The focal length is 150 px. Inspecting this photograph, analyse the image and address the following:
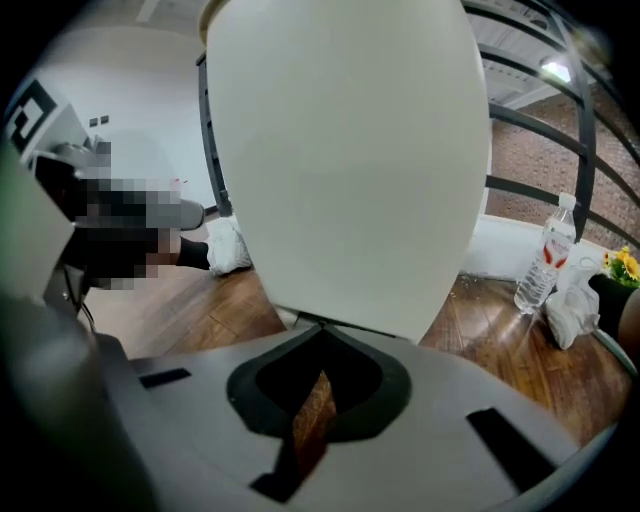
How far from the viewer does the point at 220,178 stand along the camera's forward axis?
58.1cm

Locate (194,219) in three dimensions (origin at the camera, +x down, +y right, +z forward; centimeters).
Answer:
(-2.8, -10.2, 10.0)

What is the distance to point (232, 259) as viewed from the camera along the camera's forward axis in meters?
0.35

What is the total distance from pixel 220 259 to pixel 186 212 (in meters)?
0.30

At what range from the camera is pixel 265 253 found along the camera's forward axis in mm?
108

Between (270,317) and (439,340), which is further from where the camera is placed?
(270,317)

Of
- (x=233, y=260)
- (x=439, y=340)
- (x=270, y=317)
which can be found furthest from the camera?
(x=233, y=260)

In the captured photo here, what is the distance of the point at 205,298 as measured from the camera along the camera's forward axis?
0.30 m

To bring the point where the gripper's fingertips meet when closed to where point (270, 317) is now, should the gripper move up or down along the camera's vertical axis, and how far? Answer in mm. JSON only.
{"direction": "down", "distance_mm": 59}

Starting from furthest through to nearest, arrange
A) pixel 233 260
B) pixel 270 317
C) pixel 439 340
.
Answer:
1. pixel 233 260
2. pixel 270 317
3. pixel 439 340

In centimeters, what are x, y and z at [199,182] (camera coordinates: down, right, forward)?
(-85.9, -145.5, 143.7)

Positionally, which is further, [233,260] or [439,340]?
[233,260]

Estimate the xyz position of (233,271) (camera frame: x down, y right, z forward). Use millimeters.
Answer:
(50, -243, 388)

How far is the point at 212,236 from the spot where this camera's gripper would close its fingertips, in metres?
0.42

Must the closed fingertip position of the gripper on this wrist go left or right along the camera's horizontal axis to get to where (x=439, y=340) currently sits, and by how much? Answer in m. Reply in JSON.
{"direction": "right", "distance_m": 0.180}

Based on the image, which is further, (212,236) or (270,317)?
(212,236)

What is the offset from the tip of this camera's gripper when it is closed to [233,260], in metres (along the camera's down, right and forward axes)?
(-0.036, -0.214, 0.248)

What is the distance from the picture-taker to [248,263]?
1.258 feet

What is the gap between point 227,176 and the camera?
0.09m

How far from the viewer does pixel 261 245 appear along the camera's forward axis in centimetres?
10.5

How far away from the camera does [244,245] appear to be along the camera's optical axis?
366 mm

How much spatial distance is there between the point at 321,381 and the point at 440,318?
0.680 ft

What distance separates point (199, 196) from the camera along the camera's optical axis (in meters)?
1.47

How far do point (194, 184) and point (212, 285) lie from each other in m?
1.83

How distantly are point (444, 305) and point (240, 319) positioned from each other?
0.37 meters

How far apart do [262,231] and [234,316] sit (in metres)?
0.24

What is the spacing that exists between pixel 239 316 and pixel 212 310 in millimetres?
76
